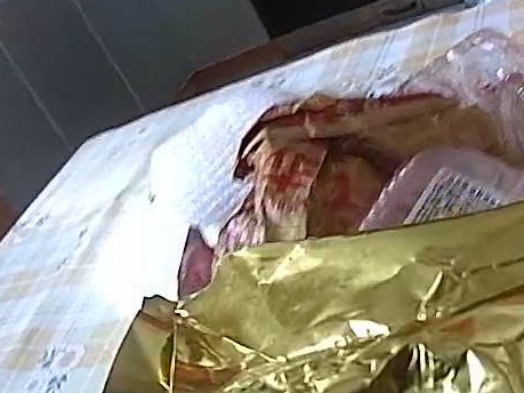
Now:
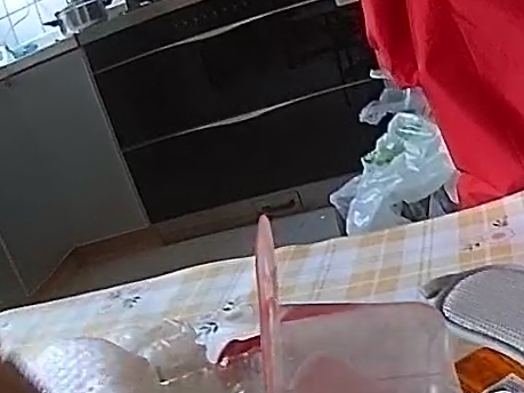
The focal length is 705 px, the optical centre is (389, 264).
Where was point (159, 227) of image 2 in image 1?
[279, 42]
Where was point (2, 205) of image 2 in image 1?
[117, 38]
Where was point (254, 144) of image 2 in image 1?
out of view
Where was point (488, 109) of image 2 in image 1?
out of view
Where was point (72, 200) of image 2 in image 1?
[187, 26]
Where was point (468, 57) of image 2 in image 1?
out of view
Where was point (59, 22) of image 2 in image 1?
out of view
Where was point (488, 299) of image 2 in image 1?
out of view
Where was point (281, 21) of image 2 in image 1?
out of view
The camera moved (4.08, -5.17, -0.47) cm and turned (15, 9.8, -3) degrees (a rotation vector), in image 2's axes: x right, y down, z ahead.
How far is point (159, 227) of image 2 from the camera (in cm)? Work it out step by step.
In image 1: (279, 42)
Lens distortion: too large to triangulate
Depth: about 233.3 cm
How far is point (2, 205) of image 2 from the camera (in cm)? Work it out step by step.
In image 1: (117, 38)
Lens distortion: too large to triangulate
Depth: about 199.1 cm
